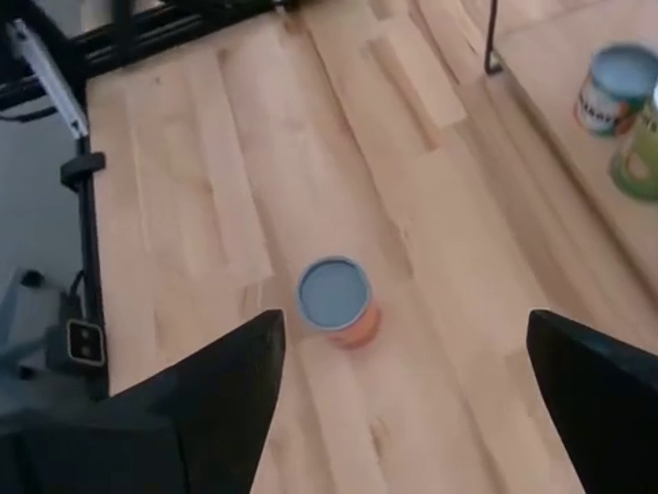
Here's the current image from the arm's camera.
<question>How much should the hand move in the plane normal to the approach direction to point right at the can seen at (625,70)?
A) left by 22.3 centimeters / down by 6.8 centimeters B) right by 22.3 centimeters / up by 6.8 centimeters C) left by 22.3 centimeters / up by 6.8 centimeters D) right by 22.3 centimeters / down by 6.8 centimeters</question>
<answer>B</answer>
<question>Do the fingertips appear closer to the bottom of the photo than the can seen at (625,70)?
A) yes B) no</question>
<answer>A</answer>
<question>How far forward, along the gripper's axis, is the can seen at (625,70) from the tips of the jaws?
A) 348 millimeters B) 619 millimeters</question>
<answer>A</answer>
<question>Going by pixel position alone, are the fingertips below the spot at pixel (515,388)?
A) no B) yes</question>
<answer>A</answer>
